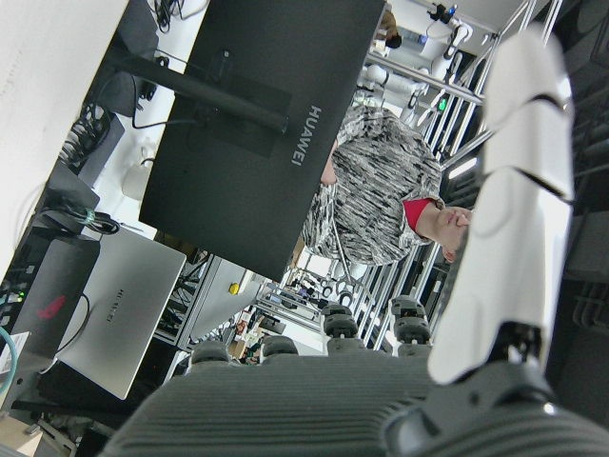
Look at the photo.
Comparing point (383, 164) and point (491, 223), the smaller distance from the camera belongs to point (491, 223).
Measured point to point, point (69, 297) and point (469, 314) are 90.1 centimetres apart.
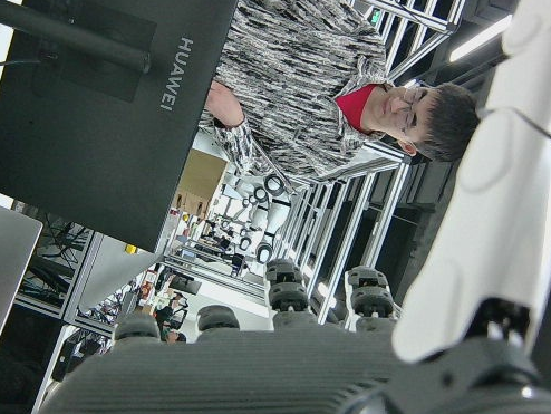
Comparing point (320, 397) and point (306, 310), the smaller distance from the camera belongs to point (320, 397).
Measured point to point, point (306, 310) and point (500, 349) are 16.2 centimetres apart.
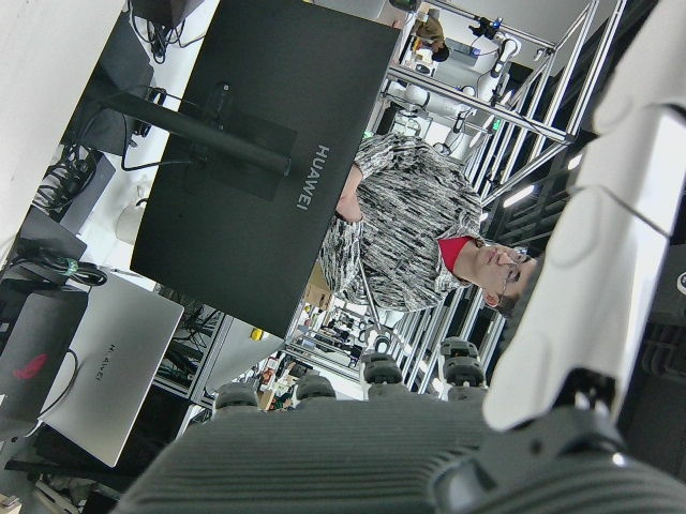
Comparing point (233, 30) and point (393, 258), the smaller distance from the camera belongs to point (233, 30).
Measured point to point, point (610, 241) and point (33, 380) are 95.5 centimetres apart.
